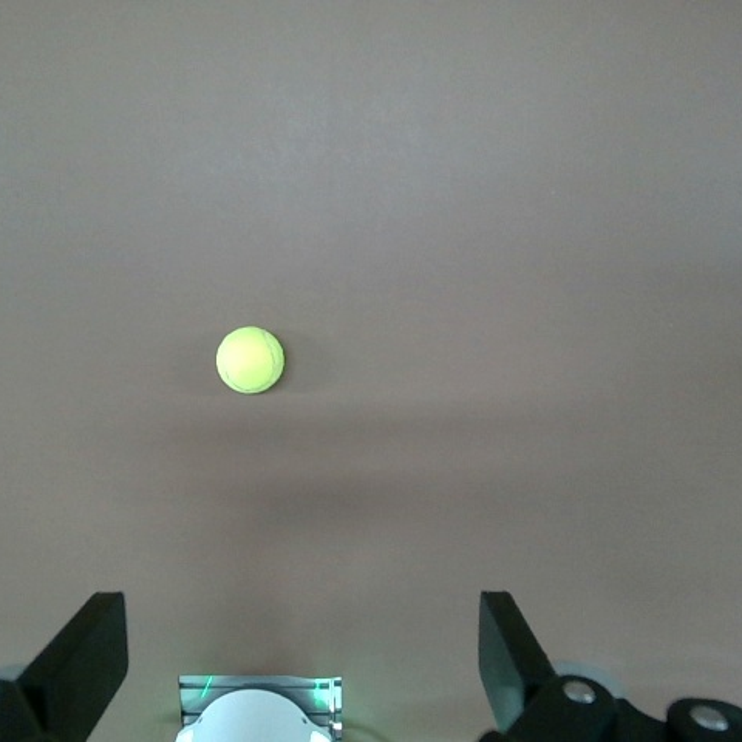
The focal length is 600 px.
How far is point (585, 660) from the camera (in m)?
0.697
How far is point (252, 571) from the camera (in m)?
0.679
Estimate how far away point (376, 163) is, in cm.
59.1
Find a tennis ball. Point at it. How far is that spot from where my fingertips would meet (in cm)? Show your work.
Where the fingertips would meet: at (305, 604), depth ≈ 16.4 cm
Tennis ball: at (251, 354), depth ≈ 58.3 cm
Ahead = object depth − fingertip depth = 58.3 − 16.4 = 41.9 cm
Right of the fingertips ≈ -7.9 cm
Down from the fingertips ≈ -8.5 cm
Total distance = √(ahead² + right² + down²) = √(41.9² + (-7.9)² + (-8.5)²) = 43.5 cm
